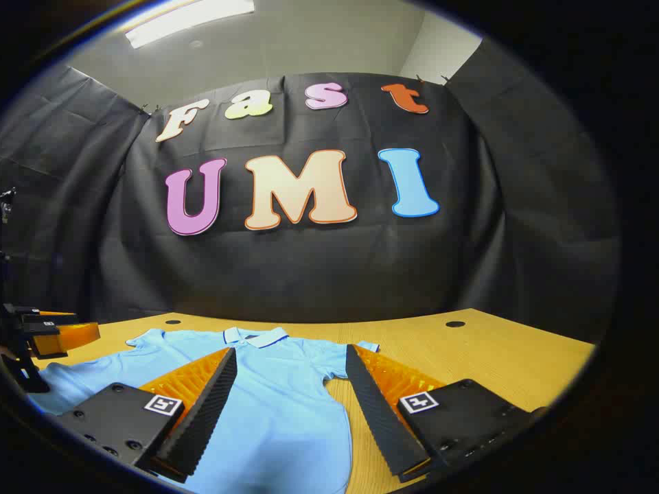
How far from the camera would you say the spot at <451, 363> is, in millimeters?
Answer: 293
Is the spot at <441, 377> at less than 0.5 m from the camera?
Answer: yes
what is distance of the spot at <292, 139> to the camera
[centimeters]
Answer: 75.8
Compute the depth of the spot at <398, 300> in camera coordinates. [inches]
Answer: 26.4
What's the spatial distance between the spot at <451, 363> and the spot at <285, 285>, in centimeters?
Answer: 53.9
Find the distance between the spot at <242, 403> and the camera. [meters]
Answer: 0.203
